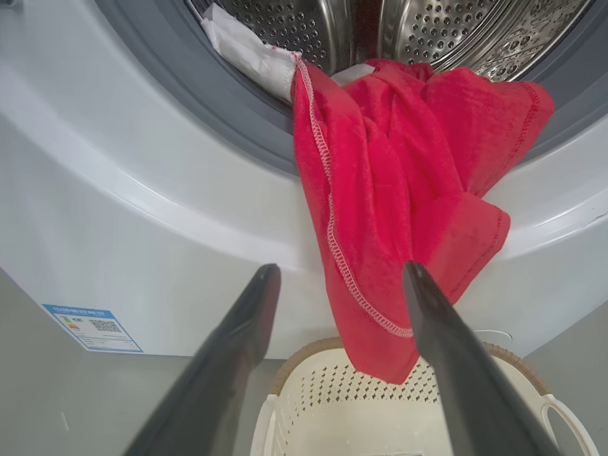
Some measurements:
The picture puts the spot at pixel (7, 63) at a depth of 18.4 cm.
The spot at pixel (429, 256) sits 17.6 cm from the camera.
The distance from the camera to the spot at pixel (399, 427) is 39.1 cm.
The picture puts the spot at pixel (12, 252) at a depth of 29.7 cm.
In this photo, of the spot at pixel (538, 332) and the spot at pixel (151, 168), the one closer to the camera is the spot at pixel (151, 168).
From the lens, the spot at pixel (128, 387) is about 42.7 cm away.
